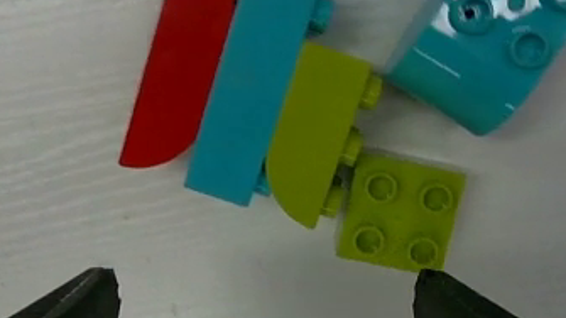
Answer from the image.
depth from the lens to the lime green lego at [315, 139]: 18 centimetres
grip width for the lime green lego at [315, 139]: 2 centimetres
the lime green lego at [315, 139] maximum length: 4 centimetres
